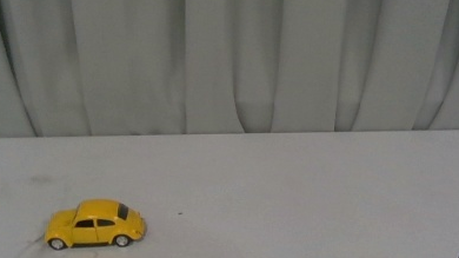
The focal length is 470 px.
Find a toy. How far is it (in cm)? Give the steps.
Pixel: (99, 222)
Edges: (48, 225), (144, 221)
Span in pixels = √((144 − 48)² + (225 − 221)²) = 96 px
Physical span ≈ 9.9 cm
Depth = focal length × physical span / span in pixels = 470 × 9.9 / 96 = 48.5 cm
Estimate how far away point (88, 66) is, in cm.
60.2
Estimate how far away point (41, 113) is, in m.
0.649
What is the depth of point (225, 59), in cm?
59.8
